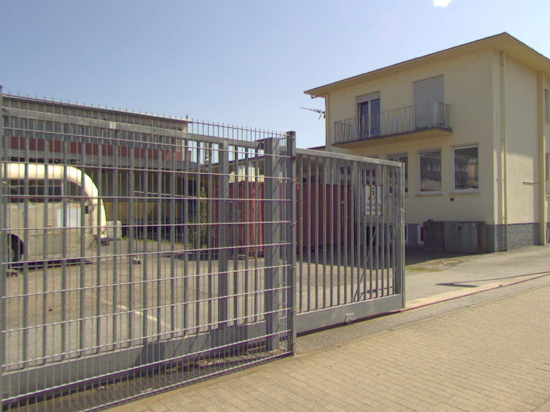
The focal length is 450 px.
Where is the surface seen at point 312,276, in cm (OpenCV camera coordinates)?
(90, 162, 1080)

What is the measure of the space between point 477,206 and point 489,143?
224 cm

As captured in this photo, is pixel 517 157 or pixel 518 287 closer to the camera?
pixel 518 287

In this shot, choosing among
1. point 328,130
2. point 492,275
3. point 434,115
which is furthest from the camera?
point 328,130

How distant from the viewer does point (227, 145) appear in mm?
4269

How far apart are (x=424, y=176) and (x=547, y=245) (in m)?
5.87

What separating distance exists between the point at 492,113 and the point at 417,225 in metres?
4.93

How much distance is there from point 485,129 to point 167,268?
12.1m

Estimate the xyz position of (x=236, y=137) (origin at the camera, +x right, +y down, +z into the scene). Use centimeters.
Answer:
(-38, -64, 434)

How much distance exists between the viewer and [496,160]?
16.1m

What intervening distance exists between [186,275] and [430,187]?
15.2m

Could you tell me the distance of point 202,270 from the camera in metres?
12.0

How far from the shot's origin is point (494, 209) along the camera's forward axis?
16206mm

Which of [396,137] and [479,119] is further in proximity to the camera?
[396,137]

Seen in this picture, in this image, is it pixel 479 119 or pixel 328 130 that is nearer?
pixel 479 119

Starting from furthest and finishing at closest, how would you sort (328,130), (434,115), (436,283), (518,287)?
(328,130), (434,115), (436,283), (518,287)

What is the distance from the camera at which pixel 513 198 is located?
56.0ft

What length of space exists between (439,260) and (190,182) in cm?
1198

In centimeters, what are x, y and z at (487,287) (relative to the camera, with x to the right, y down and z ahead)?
(389, 145, 833)

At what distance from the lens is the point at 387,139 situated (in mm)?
18557

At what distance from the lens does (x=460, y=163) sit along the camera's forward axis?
21.6 metres

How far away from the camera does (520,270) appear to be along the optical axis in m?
11.3

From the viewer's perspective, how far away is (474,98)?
54.7ft
